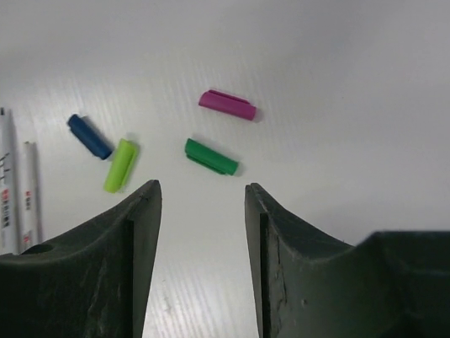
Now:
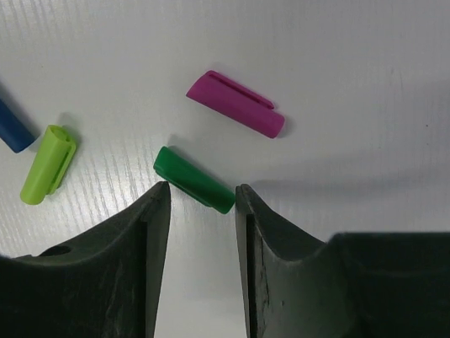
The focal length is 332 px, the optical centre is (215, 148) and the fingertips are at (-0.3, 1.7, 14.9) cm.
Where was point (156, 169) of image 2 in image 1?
[186, 153]
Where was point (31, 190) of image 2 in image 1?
[110, 182]
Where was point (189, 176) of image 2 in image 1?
[206, 154]
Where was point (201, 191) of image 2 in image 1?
[215, 163]
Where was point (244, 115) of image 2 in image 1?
[232, 108]
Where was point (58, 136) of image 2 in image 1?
[127, 143]
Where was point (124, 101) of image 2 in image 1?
[164, 118]
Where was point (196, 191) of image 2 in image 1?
[212, 163]
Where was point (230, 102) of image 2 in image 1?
[223, 103]
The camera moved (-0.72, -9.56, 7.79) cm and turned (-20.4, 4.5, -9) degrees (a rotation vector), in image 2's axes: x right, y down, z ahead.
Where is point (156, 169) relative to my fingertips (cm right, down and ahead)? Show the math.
In image 1: (186, 153)
Lens distortion: small
Corrected for the turn = (186, 153) rotated by (20.4, -4.5, 9) degrees = (166, 23)
Shift in y = 23 - 169 = -146 px
Pixels from centre = 23 - 148 = -125 px
Depth = (focal length · move down - pixels from centre · move ahead) / shift = (332 · (-9.56) - (-125) · 7.79) / (-146) = (-3173.92 - (-973.75)) / (-146) = -2200.17 / (-146) = 15.1 cm
Right of the camera = (x - centre x) · depth / focal length = (156 - 215) · 15.1 / 332 = -2.7 cm
Down from the camera = (y - centre y) · depth / focal length = (169 - 148) · 15.1 / 332 = 1.0 cm
From the fingertips = (right, down, depth) - fingertips = (-2.7, 1.0, 15.1) - (-0.3, 1.7, 14.9) = (-2.4, -0.7, 0.2) cm
Is that point where the fingertips would close? maybe
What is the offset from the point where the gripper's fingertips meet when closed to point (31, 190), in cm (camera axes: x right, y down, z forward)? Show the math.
In image 1: (110, 182)
Lens distortion: small
Corrected for the turn = (110, 182) rotated by (20.4, -4.5, 9) degrees = (81, 41)
Shift in y = 41 - 190 = -149 px
Pixels from centre = 41 - 148 = -107 px
Depth = (focal length · move down - pixels from centre · move ahead) / shift = (332 · (-9.56) - (-107) · 7.79) / (-149) = (-3173.92 - (-833.53)) / (-149) = -2340.39 / (-149) = 15.7 cm
Right of the camera = (x - centre x) · depth / focal length = (31 - 215) · 15.7 / 332 = -8.7 cm
Down from the camera = (y - centre y) · depth / focal length = (190 - 148) · 15.7 / 332 = 2.0 cm
From the fingertips = (right, down, depth) - fingertips = (-8.7, 2.0, 15.7) - (-0.3, 1.7, 14.9) = (-8.4, 0.3, 0.8) cm
Is that point where the fingertips would close? no
